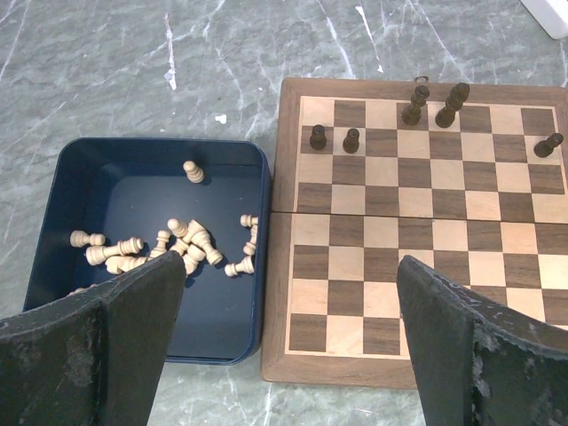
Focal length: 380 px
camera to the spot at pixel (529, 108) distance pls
About 36.3cm
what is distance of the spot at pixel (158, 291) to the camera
About 12.5cm
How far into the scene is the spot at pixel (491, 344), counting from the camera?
About 7.2cm
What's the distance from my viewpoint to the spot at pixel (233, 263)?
About 36.2cm
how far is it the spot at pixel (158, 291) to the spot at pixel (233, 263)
About 23.9cm
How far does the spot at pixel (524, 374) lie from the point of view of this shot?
About 6.0cm
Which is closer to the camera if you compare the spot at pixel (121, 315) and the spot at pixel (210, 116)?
The spot at pixel (121, 315)
